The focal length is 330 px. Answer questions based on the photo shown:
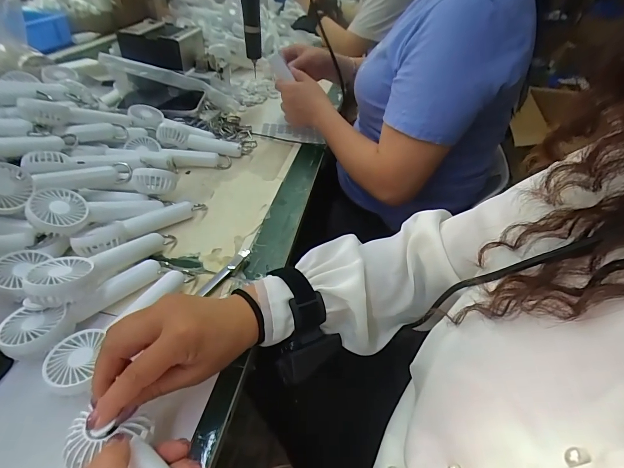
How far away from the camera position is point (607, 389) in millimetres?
158

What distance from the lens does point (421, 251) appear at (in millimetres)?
349

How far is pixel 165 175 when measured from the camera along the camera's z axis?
1.535 ft

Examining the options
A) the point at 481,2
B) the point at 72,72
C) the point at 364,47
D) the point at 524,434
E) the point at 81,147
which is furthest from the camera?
the point at 364,47

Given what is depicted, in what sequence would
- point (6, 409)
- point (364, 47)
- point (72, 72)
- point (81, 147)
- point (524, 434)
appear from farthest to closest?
point (364, 47), point (72, 72), point (81, 147), point (6, 409), point (524, 434)

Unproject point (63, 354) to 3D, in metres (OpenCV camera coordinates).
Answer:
(-0.219, 0.107, 0.295)

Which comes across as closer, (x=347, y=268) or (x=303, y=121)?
(x=347, y=268)

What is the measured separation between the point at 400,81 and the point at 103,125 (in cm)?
46.0

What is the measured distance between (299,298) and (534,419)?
196 millimetres

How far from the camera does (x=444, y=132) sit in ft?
1.520

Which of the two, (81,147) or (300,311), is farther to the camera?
(81,147)

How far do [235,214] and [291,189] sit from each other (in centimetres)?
10.6

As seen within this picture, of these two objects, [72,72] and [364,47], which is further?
[364,47]

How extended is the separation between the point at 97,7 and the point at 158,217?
1.136 metres

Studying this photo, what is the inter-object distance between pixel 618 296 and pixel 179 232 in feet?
1.452

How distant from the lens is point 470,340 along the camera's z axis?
0.224m

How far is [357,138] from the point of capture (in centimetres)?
56.4

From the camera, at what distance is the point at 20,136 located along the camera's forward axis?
449 mm

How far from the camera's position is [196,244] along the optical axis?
442 millimetres

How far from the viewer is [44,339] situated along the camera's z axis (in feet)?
0.998

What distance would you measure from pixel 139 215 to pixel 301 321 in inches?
10.88

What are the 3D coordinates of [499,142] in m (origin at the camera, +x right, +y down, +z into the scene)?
(0.323, -0.157, 0.579)

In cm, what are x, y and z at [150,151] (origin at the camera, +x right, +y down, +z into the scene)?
(-25.8, -13.2, 53.6)
